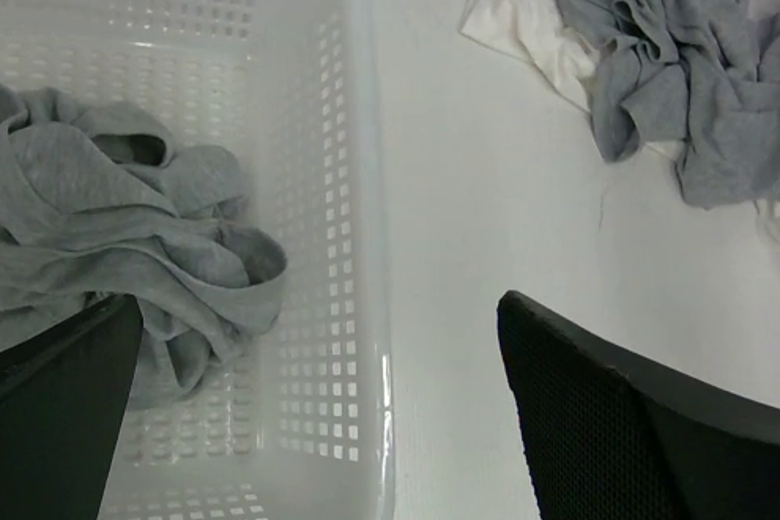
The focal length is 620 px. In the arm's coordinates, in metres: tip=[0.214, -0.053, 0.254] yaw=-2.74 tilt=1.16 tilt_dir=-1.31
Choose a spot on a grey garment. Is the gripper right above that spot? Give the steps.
Grey garment: pixel (43, 204)
Going straight down, the gripper lands at: (202, 356)
Offset right in the image ≈ -0.083 m
Offset up in the image ≈ 0.066 m
Image right, in the arm's axes = (cos(yaw), sin(yaw)) = (cos(-2.74), sin(-2.74)) = (-0.920, -0.391)
Image up, in the arm's axes = (-sin(yaw), cos(yaw)) = (0.391, -0.920)
Move = offset right × image right + offset up × image up = -0.083 × (-0.920, -0.391) + 0.066 × (0.391, -0.920) = (0.102, -0.028) m
New position = tip + move = (0.214, -0.053) + (0.102, -0.028) = (0.316, -0.081) m
Distance to move = √(0.102² + (-0.028)²) = 0.106 m
Lined up (within 0.02 m)? 0.106 ≥ 0.02, so no
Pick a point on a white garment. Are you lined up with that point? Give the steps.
White garment: pixel (512, 14)
Going straight down, the gripper lands at: (202, 356)
Offset right in the image ≈ 0.236 m
Offset up in the image ≈ 0.272 m
Image right, in the arm's axes = (cos(yaw), sin(yaw)) = (cos(-2.74), sin(-2.74)) = (-0.920, -0.391)
Image up, in the arm's axes = (-sin(yaw), cos(yaw)) = (0.391, -0.920)
Move = offset right × image right + offset up × image up = 0.236 × (-0.920, -0.391) + 0.272 × (0.391, -0.920) = (-0.111, -0.343) m
New position = tip + move = (0.214, -0.053) + (-0.111, -0.343) = (0.103, -0.396) m
Distance to move = √((-0.111)² + (-0.343)²) = 0.361 m
Lined up (within 0.02 m)? 0.361 ≥ 0.02, so no
